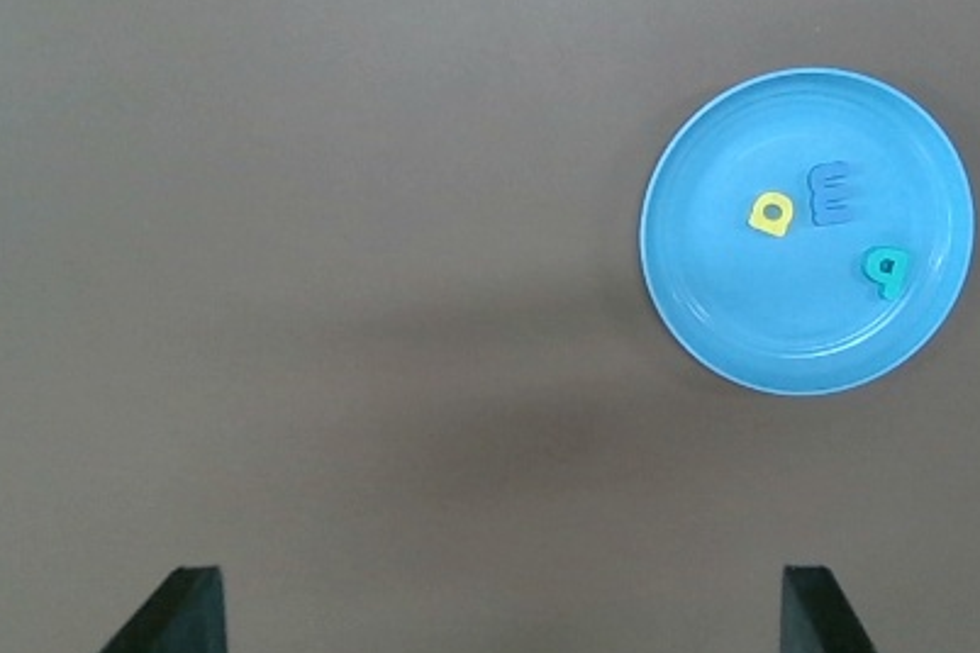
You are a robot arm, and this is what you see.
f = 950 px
- the blue plate near (810,208) width, estimated: 194 mm.
- camera range to the blue plate near (810,208): 572 mm.
